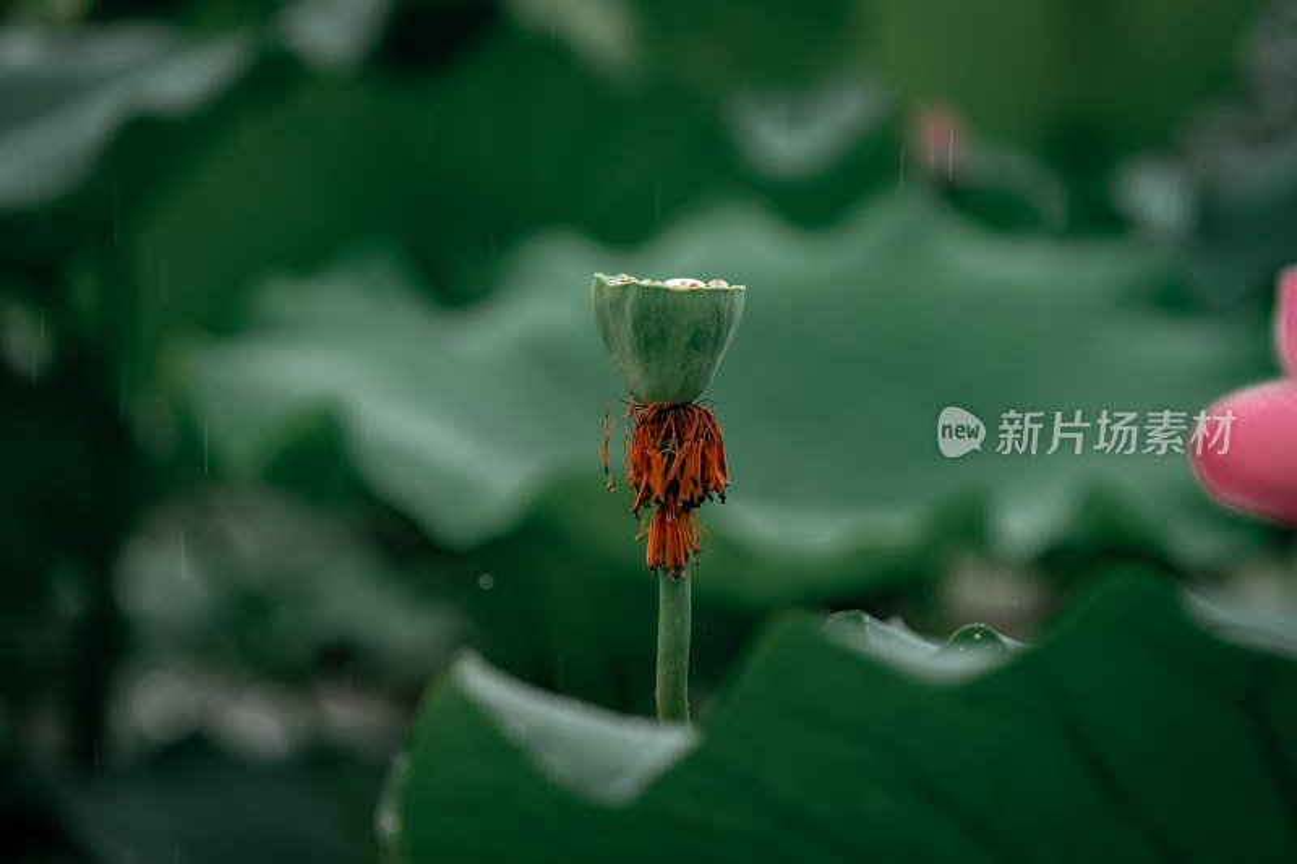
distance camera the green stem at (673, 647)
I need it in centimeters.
~87.7 cm

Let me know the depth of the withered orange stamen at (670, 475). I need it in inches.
~37.7 in

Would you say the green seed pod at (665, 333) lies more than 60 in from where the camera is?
nope

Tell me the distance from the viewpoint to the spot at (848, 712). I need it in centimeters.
~84.3 cm

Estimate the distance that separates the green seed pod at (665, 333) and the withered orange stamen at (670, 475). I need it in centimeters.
~10.1 cm

